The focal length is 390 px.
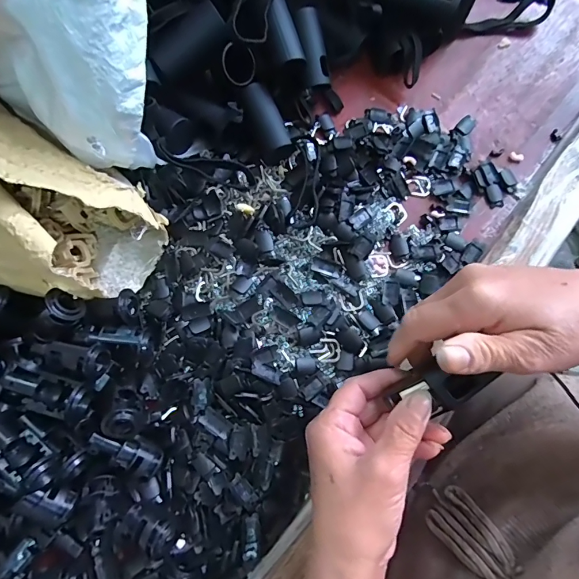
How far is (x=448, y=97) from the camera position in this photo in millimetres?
365

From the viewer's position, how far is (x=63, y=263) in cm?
29.0

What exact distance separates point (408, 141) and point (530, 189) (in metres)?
0.113

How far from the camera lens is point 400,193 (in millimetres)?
336

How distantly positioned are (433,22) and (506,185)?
155mm

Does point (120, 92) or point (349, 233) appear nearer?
point (120, 92)

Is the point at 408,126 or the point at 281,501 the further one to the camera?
the point at 408,126

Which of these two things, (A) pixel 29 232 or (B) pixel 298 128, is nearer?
(A) pixel 29 232

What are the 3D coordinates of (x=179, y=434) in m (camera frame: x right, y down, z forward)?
(-0.079, 0.104, 0.279)

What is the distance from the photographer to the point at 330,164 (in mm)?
336

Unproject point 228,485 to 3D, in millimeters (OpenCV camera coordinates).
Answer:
(-44, 140, 278)

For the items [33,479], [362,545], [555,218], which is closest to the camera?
[362,545]

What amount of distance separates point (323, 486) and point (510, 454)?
0.203 meters

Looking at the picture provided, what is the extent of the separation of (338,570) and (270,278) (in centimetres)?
19.8

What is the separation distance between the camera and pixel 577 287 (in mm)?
199

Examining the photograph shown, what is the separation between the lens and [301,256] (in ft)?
1.067

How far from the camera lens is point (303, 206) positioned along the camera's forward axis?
1.075 feet

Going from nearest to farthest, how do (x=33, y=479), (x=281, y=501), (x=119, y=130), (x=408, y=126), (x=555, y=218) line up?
(x=33, y=479) → (x=119, y=130) → (x=281, y=501) → (x=555, y=218) → (x=408, y=126)

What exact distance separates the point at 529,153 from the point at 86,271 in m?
0.393

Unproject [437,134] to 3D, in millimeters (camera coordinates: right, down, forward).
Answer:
(133, -140, 351)

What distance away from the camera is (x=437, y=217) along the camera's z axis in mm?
333

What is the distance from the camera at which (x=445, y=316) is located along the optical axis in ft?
0.688

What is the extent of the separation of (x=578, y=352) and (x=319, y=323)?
0.165m
